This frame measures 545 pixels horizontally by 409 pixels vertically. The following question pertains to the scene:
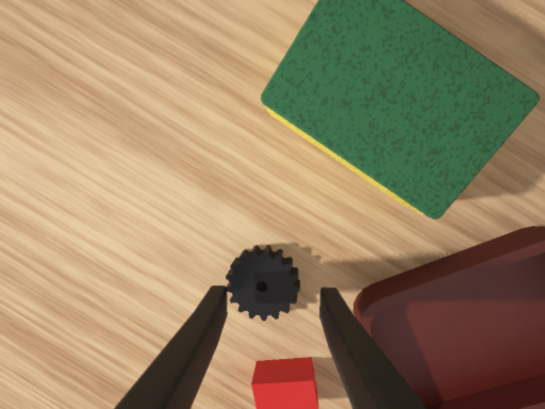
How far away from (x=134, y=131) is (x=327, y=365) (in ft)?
0.654

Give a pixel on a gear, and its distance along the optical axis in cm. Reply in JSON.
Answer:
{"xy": [261, 293], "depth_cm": 16.3}

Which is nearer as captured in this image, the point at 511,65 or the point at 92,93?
the point at 511,65

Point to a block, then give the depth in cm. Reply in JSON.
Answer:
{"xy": [285, 383], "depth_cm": 16.3}

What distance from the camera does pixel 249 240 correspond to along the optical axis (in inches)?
6.68

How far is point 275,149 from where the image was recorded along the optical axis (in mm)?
158

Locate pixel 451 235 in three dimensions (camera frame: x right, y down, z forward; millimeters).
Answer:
(106, 19, 156)

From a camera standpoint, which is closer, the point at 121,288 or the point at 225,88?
the point at 225,88

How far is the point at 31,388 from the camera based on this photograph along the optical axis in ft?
0.692

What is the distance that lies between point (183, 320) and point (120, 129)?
0.134 m

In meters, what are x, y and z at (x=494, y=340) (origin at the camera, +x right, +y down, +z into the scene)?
(0.136, 0.083, 0.161)

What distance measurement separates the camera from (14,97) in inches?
6.68

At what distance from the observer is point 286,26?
14.6 centimetres

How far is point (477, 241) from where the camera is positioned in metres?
0.155

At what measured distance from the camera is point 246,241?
0.558 feet

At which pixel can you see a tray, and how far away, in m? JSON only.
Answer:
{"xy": [467, 324], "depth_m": 0.161}

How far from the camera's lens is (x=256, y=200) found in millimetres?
165

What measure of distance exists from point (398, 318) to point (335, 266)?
5.1cm

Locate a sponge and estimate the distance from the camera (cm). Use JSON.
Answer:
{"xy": [396, 99], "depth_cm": 11.2}

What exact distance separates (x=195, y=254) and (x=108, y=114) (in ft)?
0.340
